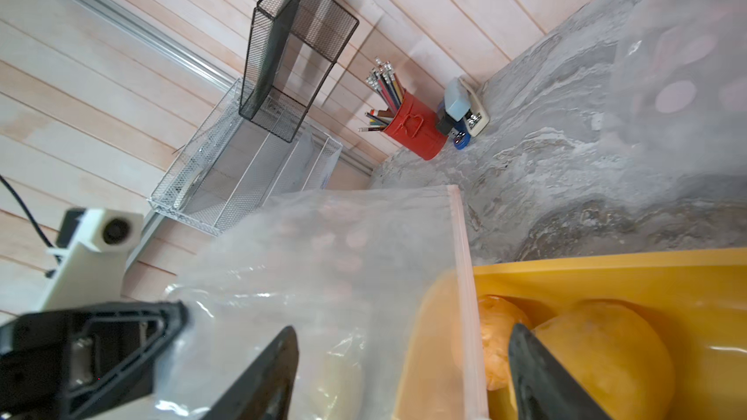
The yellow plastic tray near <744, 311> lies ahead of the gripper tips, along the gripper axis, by 46 mm.
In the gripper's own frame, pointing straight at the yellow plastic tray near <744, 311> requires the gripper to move down.
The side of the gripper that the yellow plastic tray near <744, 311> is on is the right.
